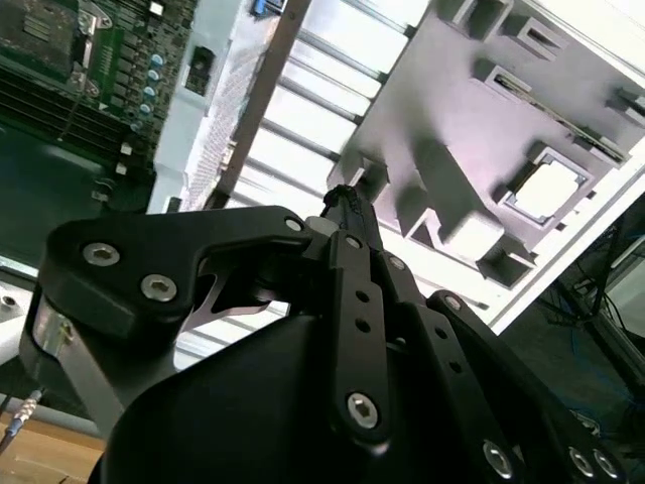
(1) The spot at pixel (181, 42) is how far from the cpu at (549, 191)?
Solution: 13.1 in
(2) Out of the spot at pixel (331, 368) and the cpu at (549, 191), which one is the farther away?
Solution: The cpu at (549, 191)
(3) Distance from the spot at pixel (331, 368) to the spot at pixel (253, 21)?
Solution: 7.2 in
(4) Please compute the straight-line distance between the spot at pixel (125, 235) and the spot at pixel (561, 144).
Solution: 14.7 in
(5) I'd like the distance from the camera to the spot at pixel (125, 235).
Solution: 3.3 in
(6) Which is farther from the spot the photo was taken from, the spot at pixel (253, 21) or the spot at pixel (145, 211)?
Solution: The spot at pixel (145, 211)
